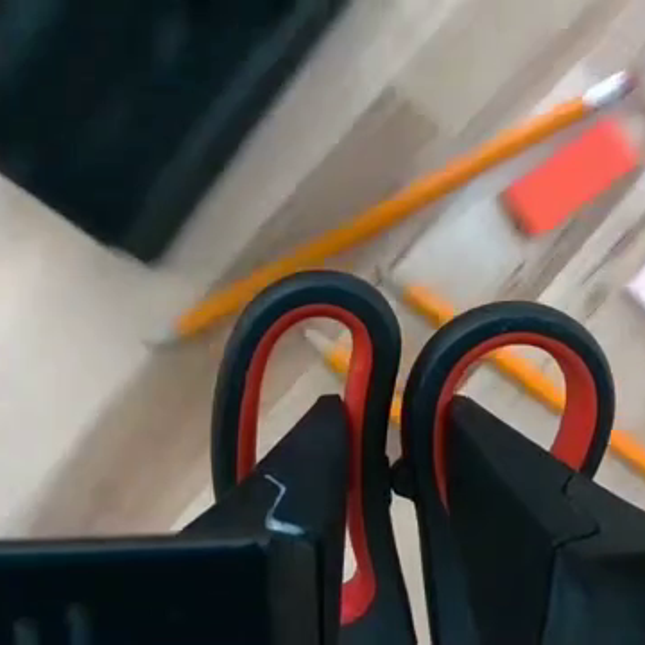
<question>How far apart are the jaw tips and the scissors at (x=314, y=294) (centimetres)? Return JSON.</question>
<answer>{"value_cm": 3.2}</answer>
